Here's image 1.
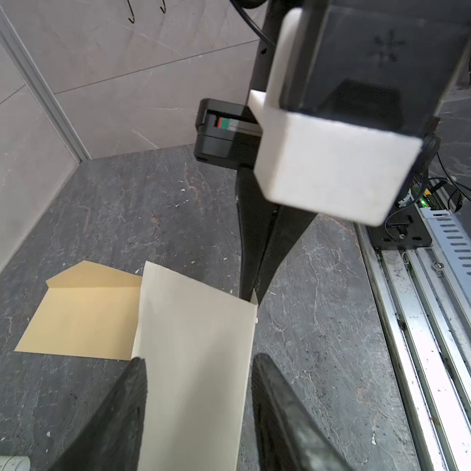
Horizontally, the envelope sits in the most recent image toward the left.
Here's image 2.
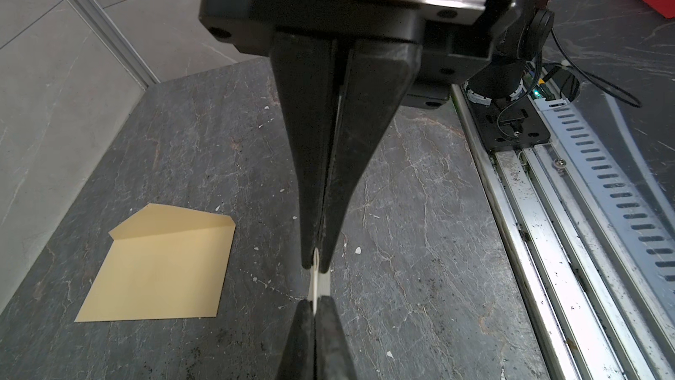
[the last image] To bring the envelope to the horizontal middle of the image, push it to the right.
